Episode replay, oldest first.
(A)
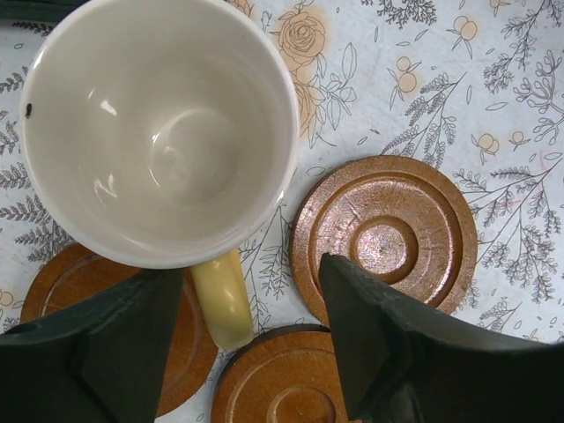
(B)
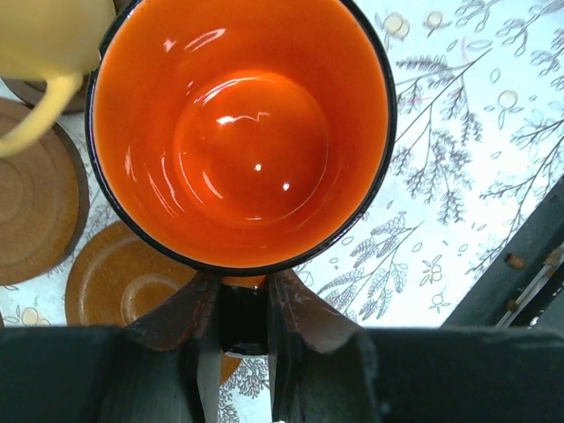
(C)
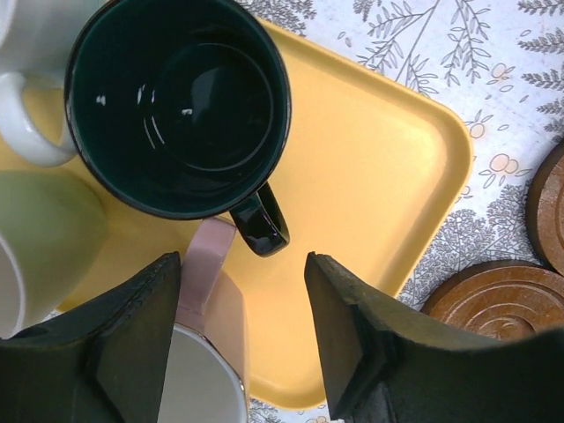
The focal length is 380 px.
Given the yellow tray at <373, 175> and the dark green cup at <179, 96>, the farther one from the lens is the yellow tray.
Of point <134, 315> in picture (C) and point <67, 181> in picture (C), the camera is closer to point <134, 315> in picture (C).
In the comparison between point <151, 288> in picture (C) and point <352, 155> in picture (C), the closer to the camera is point <151, 288> in picture (C).
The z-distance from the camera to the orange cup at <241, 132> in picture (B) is 13.5 centimetres.
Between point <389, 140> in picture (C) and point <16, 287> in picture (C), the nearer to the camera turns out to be point <16, 287> in picture (C).
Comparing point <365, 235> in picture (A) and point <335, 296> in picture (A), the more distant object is point <365, 235> in picture (A).
